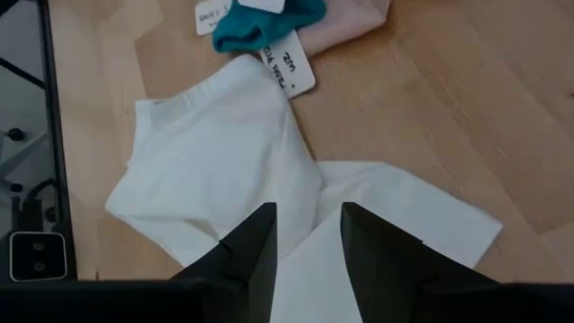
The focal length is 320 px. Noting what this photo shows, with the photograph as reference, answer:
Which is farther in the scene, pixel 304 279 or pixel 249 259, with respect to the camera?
pixel 304 279

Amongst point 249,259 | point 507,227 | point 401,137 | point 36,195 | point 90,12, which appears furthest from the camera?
point 90,12

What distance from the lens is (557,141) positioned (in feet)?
0.610

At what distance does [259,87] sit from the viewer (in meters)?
0.246

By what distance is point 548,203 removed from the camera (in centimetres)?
18.0

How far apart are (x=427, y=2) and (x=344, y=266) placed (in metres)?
0.199

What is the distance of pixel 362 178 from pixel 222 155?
3.91 inches

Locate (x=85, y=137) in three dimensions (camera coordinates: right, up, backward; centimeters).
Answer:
(-21.8, 2.6, -33.6)

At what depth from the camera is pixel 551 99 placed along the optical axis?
19.3cm

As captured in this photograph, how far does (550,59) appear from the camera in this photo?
0.199 metres

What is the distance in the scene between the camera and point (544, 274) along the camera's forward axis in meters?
0.172

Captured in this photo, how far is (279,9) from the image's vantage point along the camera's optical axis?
23.4 centimetres

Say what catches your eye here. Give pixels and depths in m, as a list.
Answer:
- white garment (226, 169): 0.223 m

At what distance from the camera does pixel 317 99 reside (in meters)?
0.248

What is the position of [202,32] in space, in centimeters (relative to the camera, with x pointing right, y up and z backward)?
(-8.3, 12.6, -31.1)

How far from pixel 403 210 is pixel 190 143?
16.1cm

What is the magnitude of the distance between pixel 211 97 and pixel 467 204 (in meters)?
0.193

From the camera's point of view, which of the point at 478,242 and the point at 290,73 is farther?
the point at 290,73
